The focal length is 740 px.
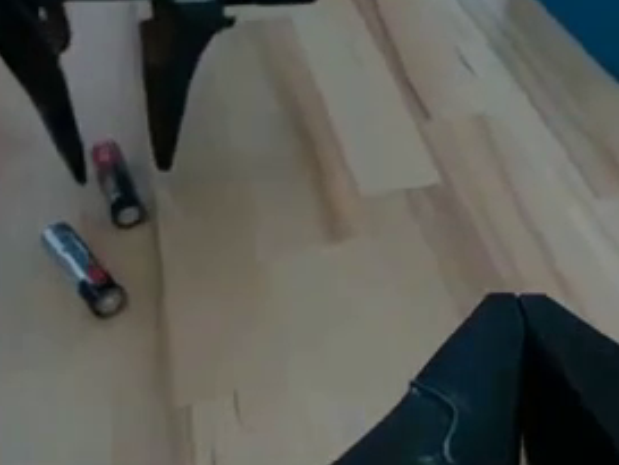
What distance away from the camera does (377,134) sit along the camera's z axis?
1.259ft

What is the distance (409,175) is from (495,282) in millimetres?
77

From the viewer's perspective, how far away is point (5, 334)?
12.12 inches

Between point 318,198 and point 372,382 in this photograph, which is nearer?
point 372,382

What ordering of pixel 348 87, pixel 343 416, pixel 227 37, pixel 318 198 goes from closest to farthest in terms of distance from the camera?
pixel 343 416
pixel 318 198
pixel 348 87
pixel 227 37

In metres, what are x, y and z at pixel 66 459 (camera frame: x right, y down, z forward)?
(-0.079, 0.076, 0.269)

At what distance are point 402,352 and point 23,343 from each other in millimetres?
144

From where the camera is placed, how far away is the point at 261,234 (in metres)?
0.34

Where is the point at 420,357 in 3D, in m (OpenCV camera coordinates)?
(0.044, 0.049, 0.286)

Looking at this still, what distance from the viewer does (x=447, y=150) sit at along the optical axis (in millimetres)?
372

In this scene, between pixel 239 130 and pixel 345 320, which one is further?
pixel 239 130

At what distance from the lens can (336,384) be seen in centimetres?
28.1

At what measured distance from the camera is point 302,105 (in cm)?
40.4

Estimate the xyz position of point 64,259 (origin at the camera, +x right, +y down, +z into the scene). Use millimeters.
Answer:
(-96, 11, 319)

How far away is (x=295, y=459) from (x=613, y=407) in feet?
0.68

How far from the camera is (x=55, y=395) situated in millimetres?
287

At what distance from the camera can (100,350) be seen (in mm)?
299

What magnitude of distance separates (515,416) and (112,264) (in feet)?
0.92

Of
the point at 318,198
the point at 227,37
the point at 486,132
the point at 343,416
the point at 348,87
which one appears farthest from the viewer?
the point at 227,37

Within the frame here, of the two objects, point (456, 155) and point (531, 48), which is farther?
point (531, 48)

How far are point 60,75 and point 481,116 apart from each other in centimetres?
20.7

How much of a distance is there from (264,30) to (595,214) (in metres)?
0.24

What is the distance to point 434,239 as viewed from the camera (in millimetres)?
329
